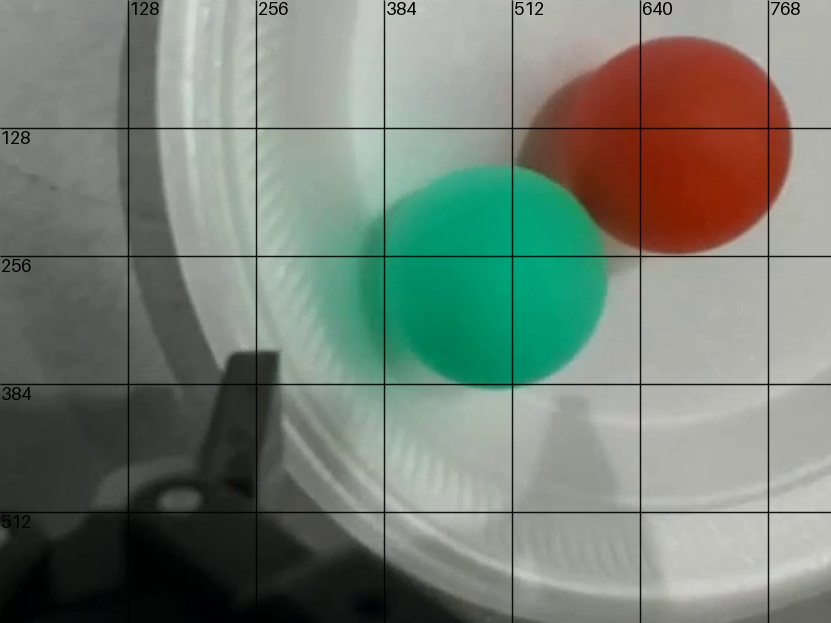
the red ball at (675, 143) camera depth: 193 mm.
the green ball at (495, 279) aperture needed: 46 mm.
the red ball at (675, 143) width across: 41 mm.
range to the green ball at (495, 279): 193 mm.
